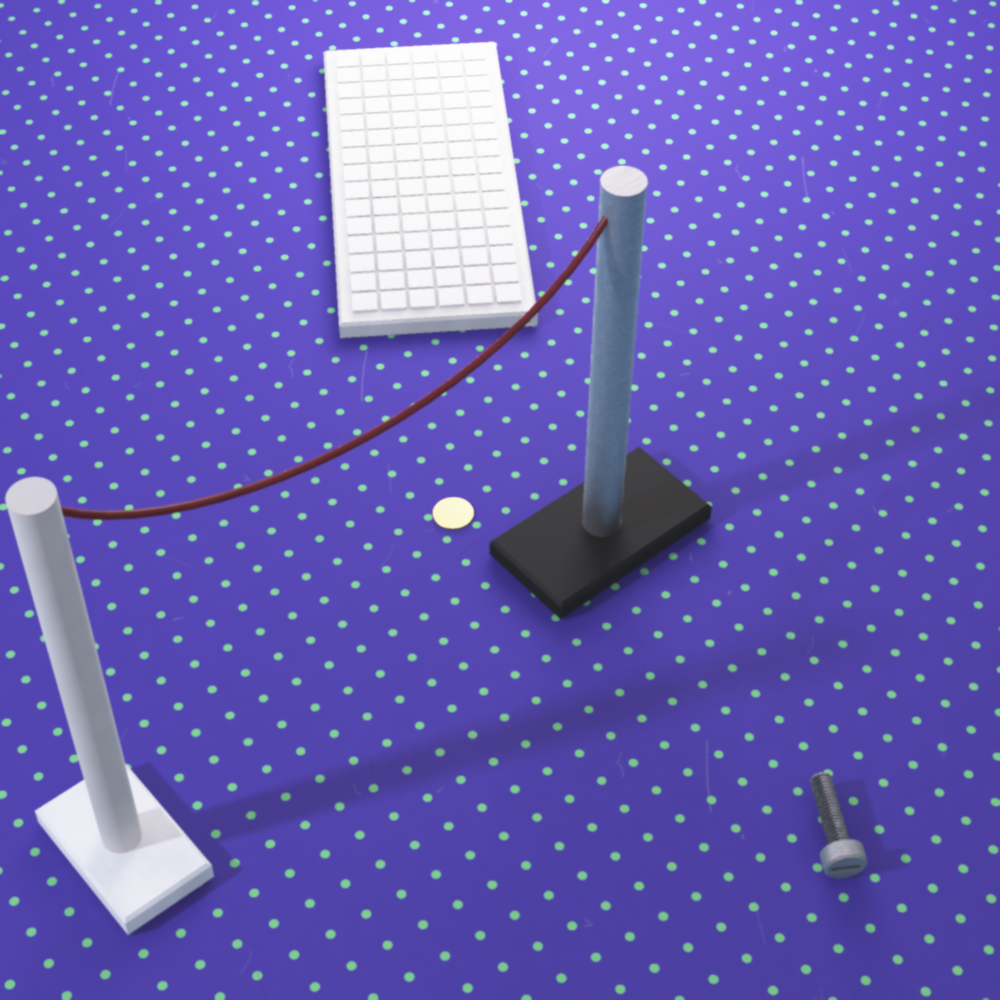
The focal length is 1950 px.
Query: Tell me the distance from the viewpoint to the keyboard at x=424, y=192. (in cm)
Result: Estimated at 135.8 cm.
Query: Compared with the coin at x=453, y=513, is the bolt at x=839, y=846 farther from the camera? (Y/N)
Result: N.
Query: How distant is the keyboard at x=424, y=192 from the bolt at x=839, y=846? (in cm)
Result: About 57.7 cm, straight-line.
